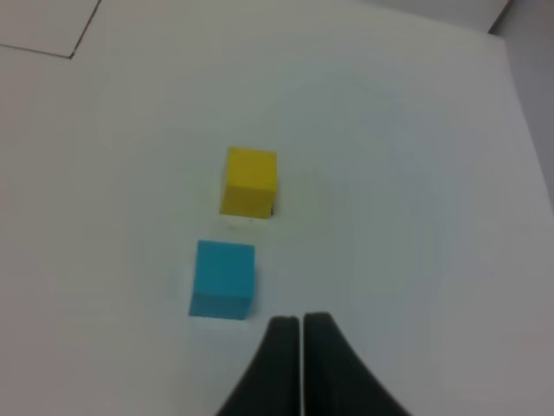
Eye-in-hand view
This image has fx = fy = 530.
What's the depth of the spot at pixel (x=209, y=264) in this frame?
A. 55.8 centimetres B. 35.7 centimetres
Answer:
B
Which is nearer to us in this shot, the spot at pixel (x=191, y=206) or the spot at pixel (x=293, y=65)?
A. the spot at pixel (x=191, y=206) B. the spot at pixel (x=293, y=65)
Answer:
A
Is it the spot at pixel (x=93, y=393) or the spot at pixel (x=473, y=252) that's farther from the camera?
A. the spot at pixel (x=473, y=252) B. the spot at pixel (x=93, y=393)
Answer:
A
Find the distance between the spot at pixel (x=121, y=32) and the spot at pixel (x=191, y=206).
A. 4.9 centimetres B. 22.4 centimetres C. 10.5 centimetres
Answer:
B
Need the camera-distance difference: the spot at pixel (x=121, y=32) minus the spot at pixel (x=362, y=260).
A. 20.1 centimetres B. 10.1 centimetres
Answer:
B
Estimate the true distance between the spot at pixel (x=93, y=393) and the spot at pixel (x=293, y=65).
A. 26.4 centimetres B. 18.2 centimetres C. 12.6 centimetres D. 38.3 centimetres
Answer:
D
